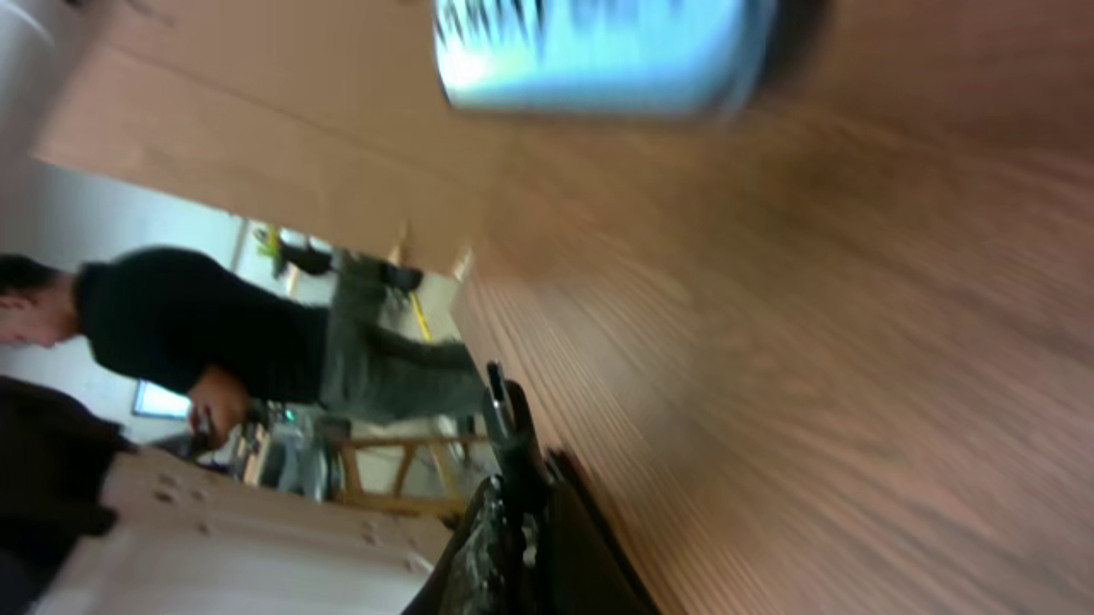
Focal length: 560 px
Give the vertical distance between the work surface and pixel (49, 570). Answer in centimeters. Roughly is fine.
About 36 cm.

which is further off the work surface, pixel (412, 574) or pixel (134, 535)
Pixel (134, 535).

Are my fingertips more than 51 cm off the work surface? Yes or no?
No.

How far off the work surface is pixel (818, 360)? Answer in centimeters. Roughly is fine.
About 0 cm.

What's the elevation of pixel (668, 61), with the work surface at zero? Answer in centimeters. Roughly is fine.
About 30 cm.

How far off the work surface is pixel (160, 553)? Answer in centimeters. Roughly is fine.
About 32 cm.

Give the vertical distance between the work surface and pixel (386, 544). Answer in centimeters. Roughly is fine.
About 22 cm.

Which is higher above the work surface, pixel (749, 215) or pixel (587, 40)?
Pixel (587, 40).

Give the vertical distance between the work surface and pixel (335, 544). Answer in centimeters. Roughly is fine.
About 25 cm.

